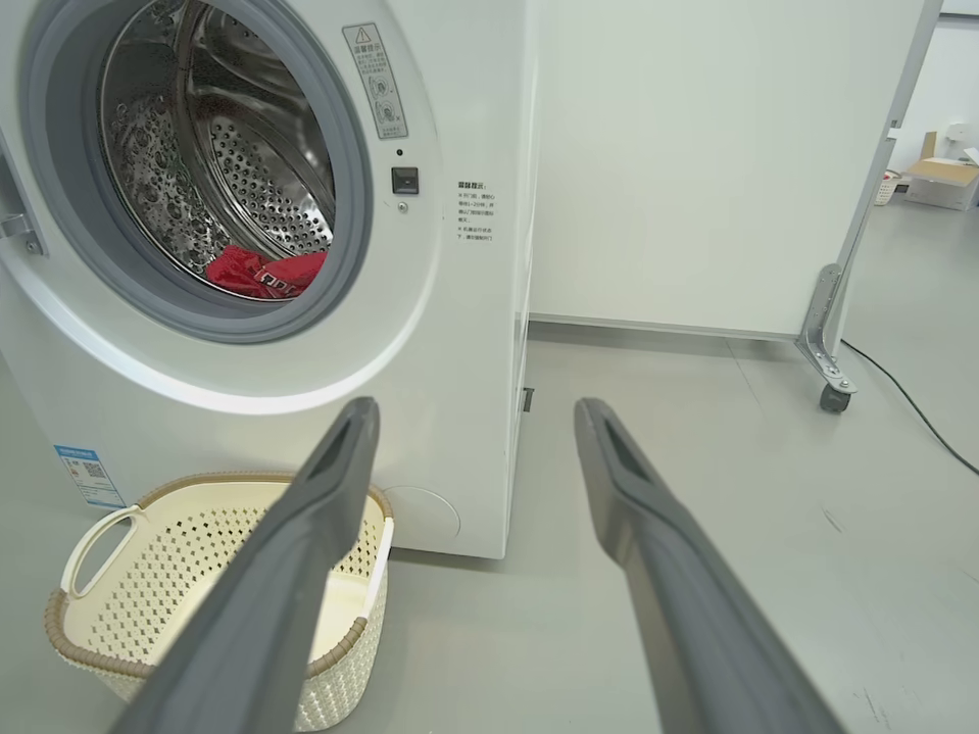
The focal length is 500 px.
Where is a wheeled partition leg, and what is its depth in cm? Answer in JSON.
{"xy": [836, 394], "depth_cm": 85.7}
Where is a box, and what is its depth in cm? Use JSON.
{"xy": [944, 182], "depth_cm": 212.7}
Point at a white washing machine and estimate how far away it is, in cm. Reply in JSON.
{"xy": [246, 161], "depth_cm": 73.5}
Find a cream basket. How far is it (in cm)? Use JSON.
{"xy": [114, 621], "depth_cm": 46.0}
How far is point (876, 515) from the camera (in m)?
0.671
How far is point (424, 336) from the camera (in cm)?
43.7
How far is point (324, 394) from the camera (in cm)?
49.8
